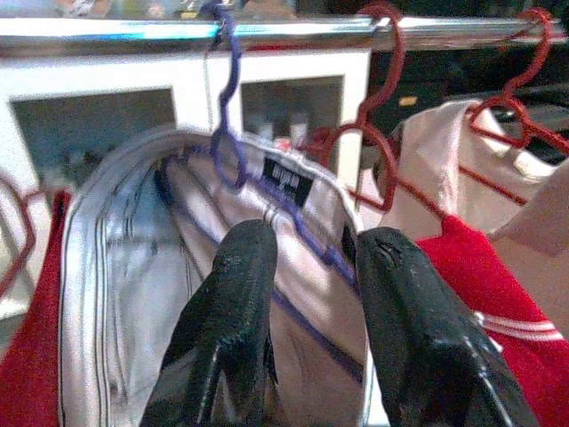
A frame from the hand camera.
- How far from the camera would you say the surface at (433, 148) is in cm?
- Maybe 37.4 centimetres.
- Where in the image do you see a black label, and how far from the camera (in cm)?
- (286, 181), 21.3 centimetres
